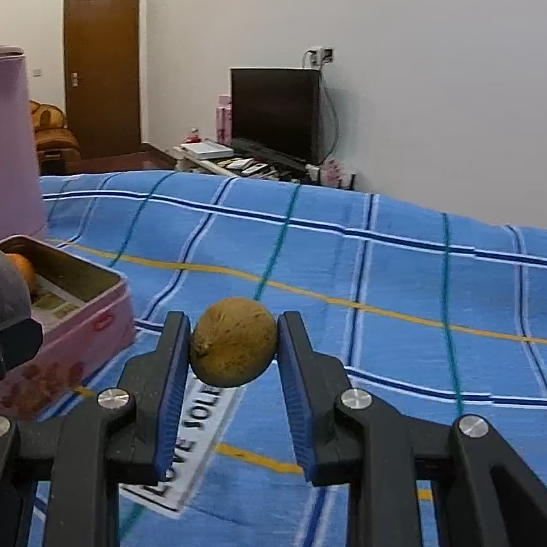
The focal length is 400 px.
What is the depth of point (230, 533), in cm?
13.4
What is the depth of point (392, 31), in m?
1.373
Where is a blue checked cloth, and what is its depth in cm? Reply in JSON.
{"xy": [419, 293], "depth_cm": 30.2}
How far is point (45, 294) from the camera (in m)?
0.312
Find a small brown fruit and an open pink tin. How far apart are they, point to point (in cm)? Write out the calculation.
Small brown fruit: pixel (233, 343), depth ≈ 10.8 cm
Open pink tin: pixel (97, 325), depth ≈ 23.3 cm
Difference across the image ≈ 9.0 cm
Depth difference = 23.3 − 10.8 = 12.5 cm
Straight-line distance = √(difference across the image² + depth difference²) = √(9.0² + 12.5²) = 15.4 cm
